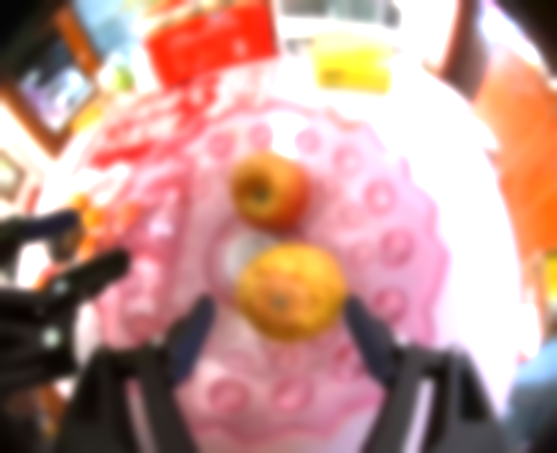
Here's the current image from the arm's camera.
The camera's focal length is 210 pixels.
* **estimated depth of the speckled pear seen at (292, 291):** 11.3 cm
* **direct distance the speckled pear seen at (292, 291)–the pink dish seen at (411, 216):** 9.8 cm
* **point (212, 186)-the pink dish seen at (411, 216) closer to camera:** the pink dish seen at (411, 216)
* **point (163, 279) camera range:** 16.9 cm
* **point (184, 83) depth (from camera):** 36.1 cm
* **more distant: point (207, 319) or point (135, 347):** point (207, 319)
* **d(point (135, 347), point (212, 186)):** 16.6 cm
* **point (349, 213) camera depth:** 16.8 cm
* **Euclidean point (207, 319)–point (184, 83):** 51.6 cm
